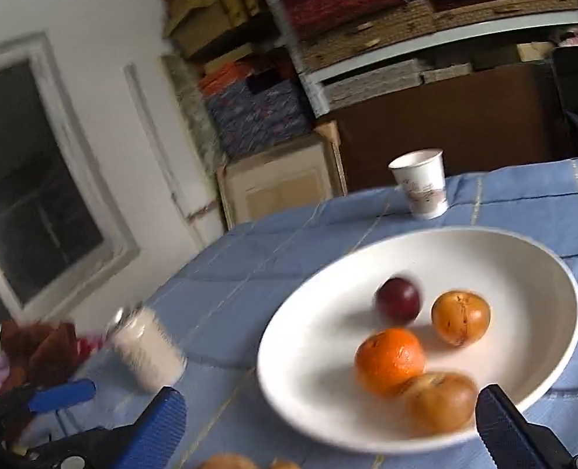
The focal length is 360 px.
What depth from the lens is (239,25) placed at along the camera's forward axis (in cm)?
148.1

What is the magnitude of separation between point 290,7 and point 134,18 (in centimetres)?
90.1

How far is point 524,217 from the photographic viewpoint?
0.374 metres

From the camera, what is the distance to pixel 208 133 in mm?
1807

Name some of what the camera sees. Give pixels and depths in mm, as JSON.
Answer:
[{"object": "dark plum", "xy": [397, 299], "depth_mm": 270}]

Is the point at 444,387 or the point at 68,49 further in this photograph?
the point at 68,49

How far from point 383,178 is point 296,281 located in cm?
101.1

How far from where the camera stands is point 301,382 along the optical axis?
0.859 ft

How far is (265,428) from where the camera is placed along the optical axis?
0.819ft

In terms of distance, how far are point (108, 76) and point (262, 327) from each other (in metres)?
1.561

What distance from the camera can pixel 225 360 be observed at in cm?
36.3

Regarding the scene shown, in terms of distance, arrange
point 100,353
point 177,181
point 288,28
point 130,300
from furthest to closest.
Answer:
1. point 177,181
2. point 130,300
3. point 288,28
4. point 100,353

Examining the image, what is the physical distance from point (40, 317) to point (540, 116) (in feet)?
6.433

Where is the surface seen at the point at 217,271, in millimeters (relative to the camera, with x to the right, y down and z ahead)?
(-126, 63, 627)

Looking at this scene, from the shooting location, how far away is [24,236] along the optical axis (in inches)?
46.75

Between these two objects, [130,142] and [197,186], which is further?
[197,186]

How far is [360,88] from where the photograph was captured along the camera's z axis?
1.330 m

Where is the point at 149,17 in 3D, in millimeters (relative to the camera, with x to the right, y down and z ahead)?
(-766, -1174, 1568)
